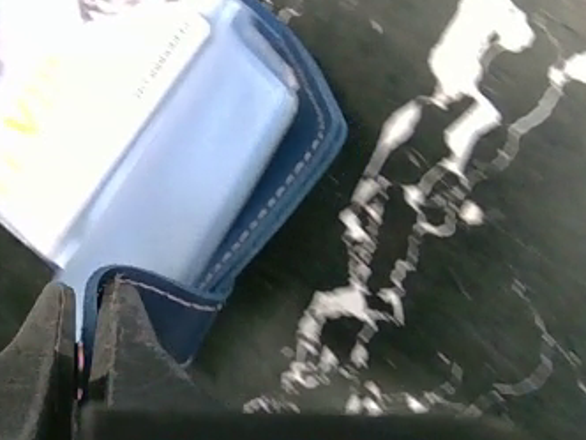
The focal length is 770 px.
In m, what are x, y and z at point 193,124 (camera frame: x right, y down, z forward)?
(-0.026, -0.025, 0.198)

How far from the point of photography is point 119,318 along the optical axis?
0.115 meters

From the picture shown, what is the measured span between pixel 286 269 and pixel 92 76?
0.247 ft

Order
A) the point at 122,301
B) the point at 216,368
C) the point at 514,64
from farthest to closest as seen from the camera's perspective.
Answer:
the point at 216,368 → the point at 514,64 → the point at 122,301

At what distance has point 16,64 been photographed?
0.212 metres

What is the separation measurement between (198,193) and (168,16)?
4.7cm

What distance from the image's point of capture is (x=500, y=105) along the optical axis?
0.630 ft

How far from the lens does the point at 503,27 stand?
0.621 ft

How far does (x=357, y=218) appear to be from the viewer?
0.675 feet

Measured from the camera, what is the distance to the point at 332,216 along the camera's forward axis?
20.7 cm

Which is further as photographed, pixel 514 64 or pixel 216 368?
pixel 216 368

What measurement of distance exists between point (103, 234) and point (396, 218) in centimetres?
7.8

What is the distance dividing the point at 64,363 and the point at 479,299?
0.127 metres

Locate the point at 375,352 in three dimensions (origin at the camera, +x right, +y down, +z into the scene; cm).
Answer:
(2.0, 3.5, 21.0)

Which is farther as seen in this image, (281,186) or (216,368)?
(216,368)

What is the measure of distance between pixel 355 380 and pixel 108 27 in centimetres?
11.6

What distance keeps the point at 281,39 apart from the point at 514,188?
66 mm

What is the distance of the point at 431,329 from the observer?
0.671ft

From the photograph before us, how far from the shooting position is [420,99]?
0.645 feet

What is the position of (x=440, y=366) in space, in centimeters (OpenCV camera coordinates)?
(3.6, 3.7, 20.5)

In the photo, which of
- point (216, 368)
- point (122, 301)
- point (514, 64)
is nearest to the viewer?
point (122, 301)

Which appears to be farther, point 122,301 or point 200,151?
point 200,151

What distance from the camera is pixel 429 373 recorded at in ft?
0.677
